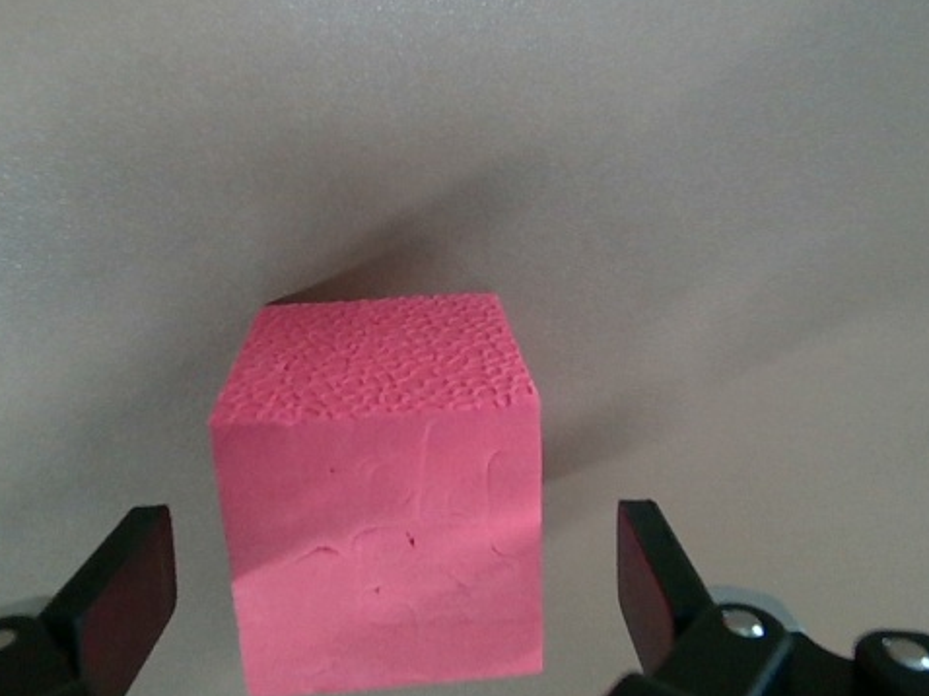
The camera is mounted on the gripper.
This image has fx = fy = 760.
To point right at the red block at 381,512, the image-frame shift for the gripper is up.
